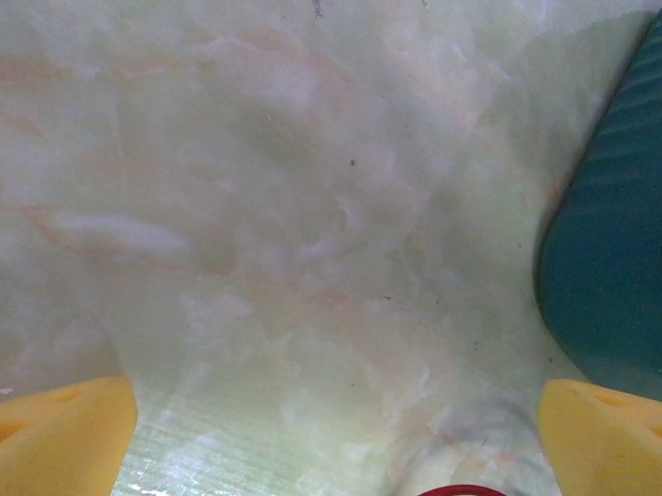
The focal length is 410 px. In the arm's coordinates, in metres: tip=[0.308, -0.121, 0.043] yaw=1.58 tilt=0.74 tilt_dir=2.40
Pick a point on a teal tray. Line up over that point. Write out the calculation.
Teal tray: at (609, 269)
Where the gripper would land: (282, 348)
Offset right in the picture ≈ 0.111 m
Offset up in the picture ≈ 0.023 m
Picture right, in the arm's axes = (cos(yaw), sin(yaw)) = (cos(1.58), sin(1.58)) = (-0.009, 1.000)
Picture up, in the arm's axes = (-sin(yaw), cos(yaw)) = (-1.000, -0.009)
Move = offset right × picture right + offset up × picture up = 0.111 × (-0.009, 1.000) + 0.023 × (-1.000, -0.009) = (-0.024, 0.111) m
New position = tip + move = (0.308, -0.121) + (-0.024, 0.111) = (0.284, -0.010) m
Distance to move = √((-0.024)² + 0.111²) = 0.114 m
Lined up before the move (within 0.02 m)? 0.114 ≥ 0.02, so no
